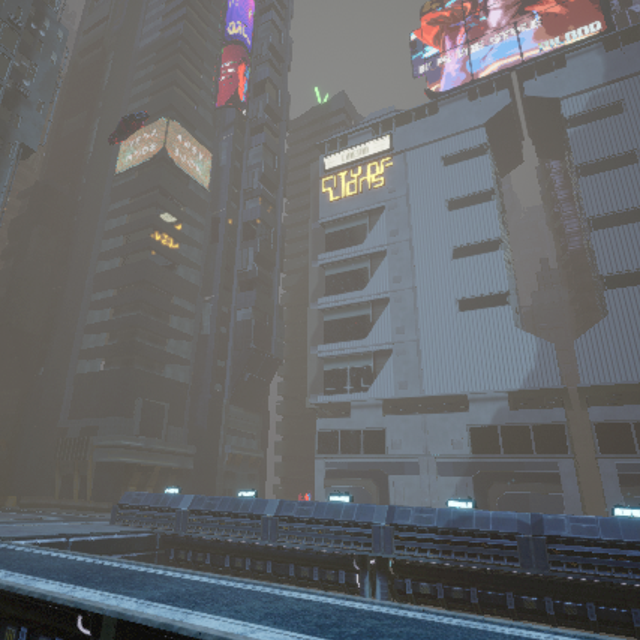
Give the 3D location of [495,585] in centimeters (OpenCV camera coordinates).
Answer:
(686, 1055, 2031)

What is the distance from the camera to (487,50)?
5876 centimetres

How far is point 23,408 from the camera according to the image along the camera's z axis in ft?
154

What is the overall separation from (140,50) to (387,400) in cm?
5929

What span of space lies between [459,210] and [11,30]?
153ft

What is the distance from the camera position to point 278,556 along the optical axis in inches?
967

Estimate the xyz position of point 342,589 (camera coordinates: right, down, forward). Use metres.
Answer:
(0.92, 12.59, 23.07)

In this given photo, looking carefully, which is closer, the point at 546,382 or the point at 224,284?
the point at 546,382

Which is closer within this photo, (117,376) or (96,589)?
(96,589)

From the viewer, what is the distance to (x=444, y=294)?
171 feet

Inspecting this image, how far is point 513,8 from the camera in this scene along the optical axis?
5894 centimetres

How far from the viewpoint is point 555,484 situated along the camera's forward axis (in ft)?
140

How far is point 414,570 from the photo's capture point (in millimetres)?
21576

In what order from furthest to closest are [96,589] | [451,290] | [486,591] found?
1. [451,290]
2. [486,591]
3. [96,589]

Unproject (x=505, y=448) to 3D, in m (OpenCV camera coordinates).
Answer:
(16.30, 11.45, 45.16)

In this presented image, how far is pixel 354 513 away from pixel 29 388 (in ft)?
132

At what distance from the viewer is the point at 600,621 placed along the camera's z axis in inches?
743

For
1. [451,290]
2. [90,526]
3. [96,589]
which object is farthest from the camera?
[451,290]

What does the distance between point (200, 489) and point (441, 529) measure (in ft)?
111

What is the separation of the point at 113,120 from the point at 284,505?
56.5 meters

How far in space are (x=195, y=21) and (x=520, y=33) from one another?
42.2 m

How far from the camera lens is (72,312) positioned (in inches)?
2013
